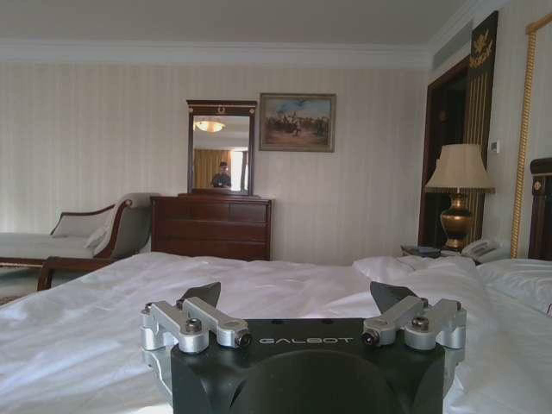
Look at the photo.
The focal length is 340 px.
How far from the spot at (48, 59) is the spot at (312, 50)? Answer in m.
approximately 2.86 m
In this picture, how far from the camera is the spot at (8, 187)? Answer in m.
approximately 3.78 m
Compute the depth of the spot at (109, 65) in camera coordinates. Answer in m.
approximately 3.66 m
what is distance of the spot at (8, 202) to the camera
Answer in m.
approximately 3.80 m
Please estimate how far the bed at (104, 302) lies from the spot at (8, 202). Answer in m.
approximately 3.74 m
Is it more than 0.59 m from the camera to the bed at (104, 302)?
yes
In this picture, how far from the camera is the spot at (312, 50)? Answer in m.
approximately 3.57 m
